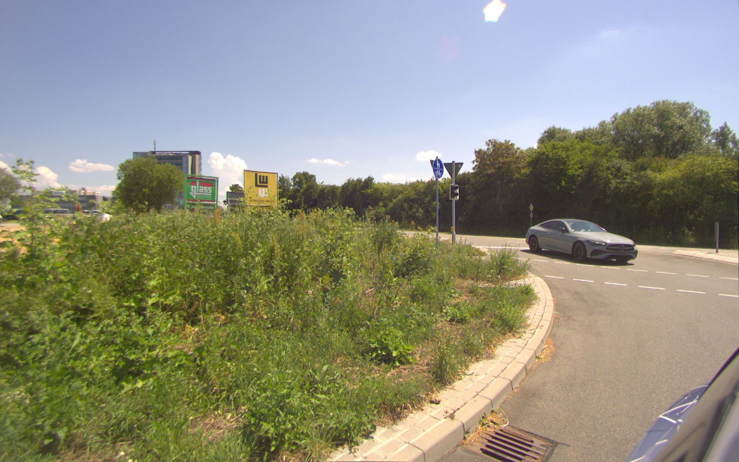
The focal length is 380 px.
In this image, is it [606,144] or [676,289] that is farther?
[606,144]

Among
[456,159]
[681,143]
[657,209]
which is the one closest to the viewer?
[456,159]

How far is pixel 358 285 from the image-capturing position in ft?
25.4

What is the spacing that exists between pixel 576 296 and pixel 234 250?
6.60 metres

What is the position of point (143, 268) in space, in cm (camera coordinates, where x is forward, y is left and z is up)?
(475, 275, -51)

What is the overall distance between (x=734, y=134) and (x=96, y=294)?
55423 mm

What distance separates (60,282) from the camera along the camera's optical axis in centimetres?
419

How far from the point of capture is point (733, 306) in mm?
6816

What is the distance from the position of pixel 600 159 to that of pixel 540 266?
102 ft

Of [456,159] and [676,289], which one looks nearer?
[676,289]

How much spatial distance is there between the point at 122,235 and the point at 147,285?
1.04 m

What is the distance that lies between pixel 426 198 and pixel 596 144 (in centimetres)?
2068

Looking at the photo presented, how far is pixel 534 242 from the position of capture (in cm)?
1630

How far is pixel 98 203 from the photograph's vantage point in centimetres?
538

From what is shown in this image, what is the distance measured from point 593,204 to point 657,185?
524cm

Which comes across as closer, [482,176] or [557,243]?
[557,243]

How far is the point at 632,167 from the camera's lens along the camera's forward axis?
35970 mm

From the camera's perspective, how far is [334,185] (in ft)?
227

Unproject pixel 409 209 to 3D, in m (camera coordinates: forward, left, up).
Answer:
(54.98, -6.50, 2.39)

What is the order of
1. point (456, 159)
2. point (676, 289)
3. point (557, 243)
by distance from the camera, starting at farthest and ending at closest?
point (456, 159) > point (557, 243) > point (676, 289)

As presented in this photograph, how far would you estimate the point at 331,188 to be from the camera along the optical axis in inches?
2726

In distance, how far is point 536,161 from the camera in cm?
3958

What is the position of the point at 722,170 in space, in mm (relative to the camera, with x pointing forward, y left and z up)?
(29260, -27386, 4102)
